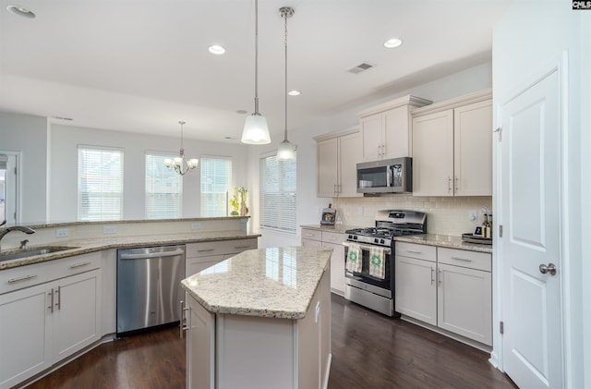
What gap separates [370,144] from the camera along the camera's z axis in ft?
13.1

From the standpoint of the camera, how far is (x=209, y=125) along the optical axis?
5.88 meters

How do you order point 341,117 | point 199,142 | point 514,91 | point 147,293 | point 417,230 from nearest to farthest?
point 514,91, point 147,293, point 417,230, point 341,117, point 199,142

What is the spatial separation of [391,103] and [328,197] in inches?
71.9

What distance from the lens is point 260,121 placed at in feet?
6.60

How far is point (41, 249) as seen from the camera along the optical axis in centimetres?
269

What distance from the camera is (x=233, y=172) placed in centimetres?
784

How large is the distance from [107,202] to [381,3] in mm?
6309

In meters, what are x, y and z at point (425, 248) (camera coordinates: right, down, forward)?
(1.34, 0.55, 3.10)

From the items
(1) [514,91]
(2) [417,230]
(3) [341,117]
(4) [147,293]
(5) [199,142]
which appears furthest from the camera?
(5) [199,142]

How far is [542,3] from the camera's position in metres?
1.85

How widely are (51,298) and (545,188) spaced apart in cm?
357

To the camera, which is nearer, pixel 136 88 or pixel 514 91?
pixel 514 91

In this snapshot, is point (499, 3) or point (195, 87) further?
point (195, 87)

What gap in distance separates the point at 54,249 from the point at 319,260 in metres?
2.45

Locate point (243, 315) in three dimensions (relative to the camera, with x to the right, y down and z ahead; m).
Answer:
(-0.22, 0.51, 1.27)

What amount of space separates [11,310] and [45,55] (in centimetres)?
238

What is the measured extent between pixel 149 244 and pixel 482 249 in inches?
123

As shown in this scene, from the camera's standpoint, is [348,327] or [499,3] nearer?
[499,3]

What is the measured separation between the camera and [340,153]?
4.59 m

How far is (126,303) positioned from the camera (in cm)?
297

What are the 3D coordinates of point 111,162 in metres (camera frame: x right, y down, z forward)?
(-3.88, -0.68, 6.31)

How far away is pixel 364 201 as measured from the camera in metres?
4.58
